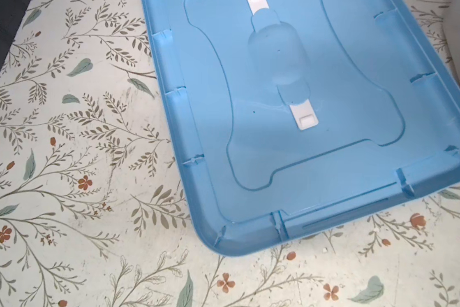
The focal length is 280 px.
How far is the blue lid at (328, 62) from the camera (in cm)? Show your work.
Real size ~ 25.2 cm
Edges: (167, 117), (421, 31)
Apparent size = sqrt((421 - 167)**2 + (117 - 31)**2) = 268 px
Distance from the camera = focal length * real size / apparent size = 280 * 25.2 / 268 = 26.3 cm
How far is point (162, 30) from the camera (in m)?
0.313
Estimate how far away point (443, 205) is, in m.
0.224
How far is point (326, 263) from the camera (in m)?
0.223
